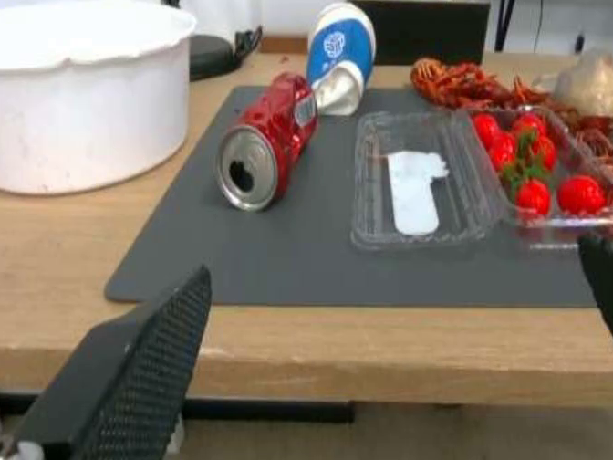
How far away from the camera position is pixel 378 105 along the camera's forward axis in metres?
0.565

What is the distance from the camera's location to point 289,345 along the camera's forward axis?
25.6 cm

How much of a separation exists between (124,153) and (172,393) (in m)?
0.345

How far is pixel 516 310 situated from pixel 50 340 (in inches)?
10.92

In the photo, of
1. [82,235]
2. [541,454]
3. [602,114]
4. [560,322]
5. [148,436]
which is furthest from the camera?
[541,454]

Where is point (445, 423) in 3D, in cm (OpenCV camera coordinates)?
(37.6, 39.4, 117.4)

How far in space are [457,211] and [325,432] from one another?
36.65 inches

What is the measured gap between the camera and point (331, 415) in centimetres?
119.9

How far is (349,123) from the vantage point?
52.0cm

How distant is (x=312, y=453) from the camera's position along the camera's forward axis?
1134mm

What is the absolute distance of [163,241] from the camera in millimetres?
343

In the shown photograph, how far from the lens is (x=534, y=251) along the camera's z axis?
0.312 meters

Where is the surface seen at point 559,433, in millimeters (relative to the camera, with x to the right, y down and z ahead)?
(677, 409, 1127)

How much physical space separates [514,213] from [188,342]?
0.254 meters

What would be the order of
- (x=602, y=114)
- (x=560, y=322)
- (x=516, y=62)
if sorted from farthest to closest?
(x=516, y=62)
(x=602, y=114)
(x=560, y=322)

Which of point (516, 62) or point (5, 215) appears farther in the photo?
point (516, 62)

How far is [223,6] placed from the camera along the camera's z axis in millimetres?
838

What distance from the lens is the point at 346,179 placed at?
41.0cm

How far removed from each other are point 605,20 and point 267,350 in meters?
3.219

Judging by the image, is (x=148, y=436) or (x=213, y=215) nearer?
(x=148, y=436)

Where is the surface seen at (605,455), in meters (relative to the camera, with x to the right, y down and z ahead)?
(0.768, 0.438, 1.070)

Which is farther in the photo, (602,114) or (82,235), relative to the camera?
(602,114)

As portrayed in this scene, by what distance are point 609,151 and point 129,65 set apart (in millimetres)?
430
